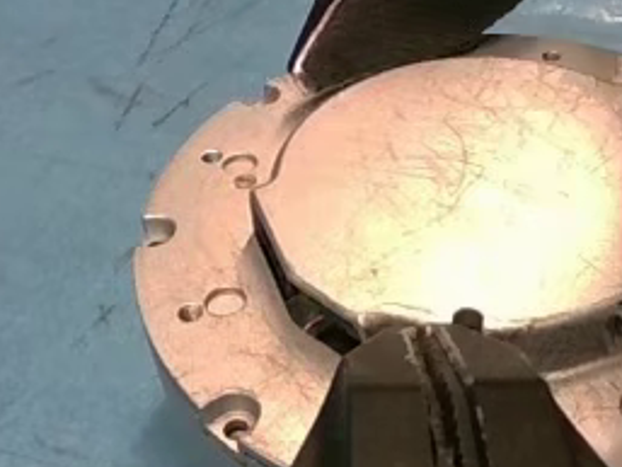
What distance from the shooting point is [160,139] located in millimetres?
216

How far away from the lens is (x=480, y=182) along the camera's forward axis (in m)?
0.12

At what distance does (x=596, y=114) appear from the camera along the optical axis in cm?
12.9

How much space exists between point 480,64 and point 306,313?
0.05 m

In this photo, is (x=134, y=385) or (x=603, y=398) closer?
(x=603, y=398)

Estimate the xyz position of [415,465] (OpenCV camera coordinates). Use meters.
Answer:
(0.008, 0.018, 0.072)

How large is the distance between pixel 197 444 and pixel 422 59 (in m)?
0.07

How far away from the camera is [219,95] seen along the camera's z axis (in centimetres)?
22.9

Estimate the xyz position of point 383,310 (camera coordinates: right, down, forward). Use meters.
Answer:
(0.008, 0.009, 0.109)

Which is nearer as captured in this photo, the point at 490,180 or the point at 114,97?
the point at 490,180

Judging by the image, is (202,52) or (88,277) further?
(202,52)

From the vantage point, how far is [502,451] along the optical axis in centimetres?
7.3

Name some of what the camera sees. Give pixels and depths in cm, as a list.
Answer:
- lid [477, 194]: 12.1 cm
- motor housing [235, 414]: 11.0 cm

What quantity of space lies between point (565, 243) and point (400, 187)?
2.3cm

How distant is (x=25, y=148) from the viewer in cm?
21.9

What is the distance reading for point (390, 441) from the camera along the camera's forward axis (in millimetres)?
75

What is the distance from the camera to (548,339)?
0.344 ft

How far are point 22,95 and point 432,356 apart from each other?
17.1cm
